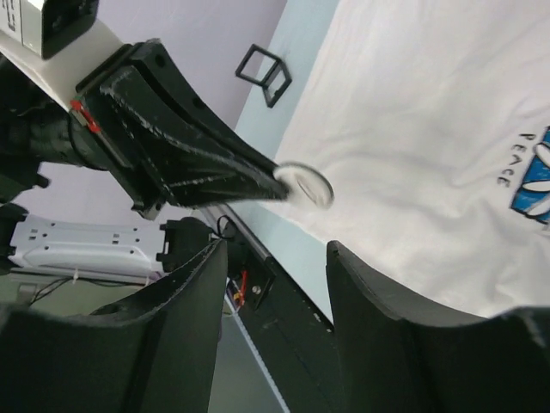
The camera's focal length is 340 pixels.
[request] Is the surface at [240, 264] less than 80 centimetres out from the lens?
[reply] Yes.
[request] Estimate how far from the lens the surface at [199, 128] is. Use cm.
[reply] 21.6 centimetres.
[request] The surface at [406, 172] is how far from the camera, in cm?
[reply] 36.3 centimetres.
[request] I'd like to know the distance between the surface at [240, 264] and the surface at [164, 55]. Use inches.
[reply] 16.2 inches.
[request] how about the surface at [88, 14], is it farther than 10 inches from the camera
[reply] No.
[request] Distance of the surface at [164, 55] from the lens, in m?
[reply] 0.208 metres.
